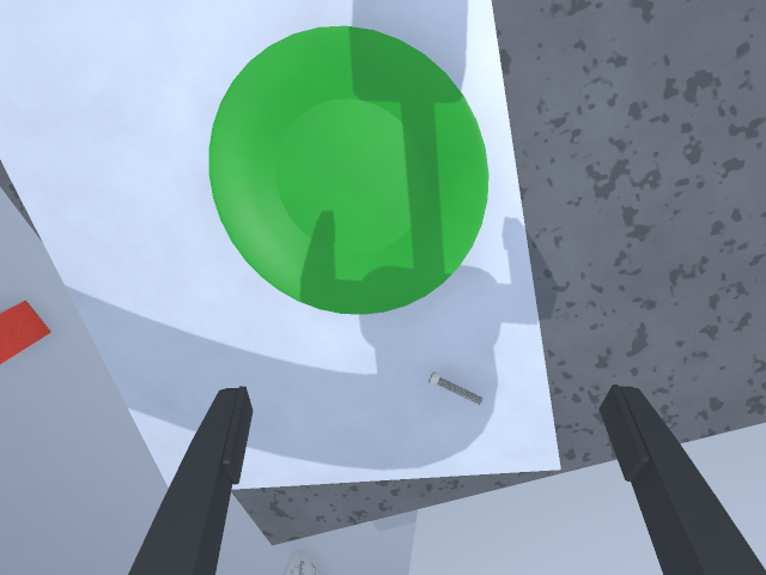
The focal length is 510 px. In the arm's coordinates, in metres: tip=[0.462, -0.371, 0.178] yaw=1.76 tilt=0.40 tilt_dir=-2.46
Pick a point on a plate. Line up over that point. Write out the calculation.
Plate: pixel (348, 170)
Where the gripper would land: (458, 208)
Gap right in the picture ≈ -0.067 m
Gap up in the picture ≈ 0.017 m
Picture right, in the arm's axes = (cos(yaw), sin(yaw)) = (cos(1.76), sin(1.76)) = (-0.188, 0.982)
Picture up, in the arm's axes = (-sin(yaw), cos(yaw)) = (-0.982, -0.188)
Move = gap right × picture right + gap up × picture up = -0.067 × (-0.188, 0.982) + 0.017 × (-0.982, -0.188) = (-0.004, -0.069) m
Target = tip + move = (0.462, -0.371) + (-0.004, -0.069) = (0.458, -0.440) m
Length of the move = √((-0.004)² + (-0.069)²) = 0.069 m
Lined up to begin with (within 0.02 m)? 0.069 ≥ 0.02, so no
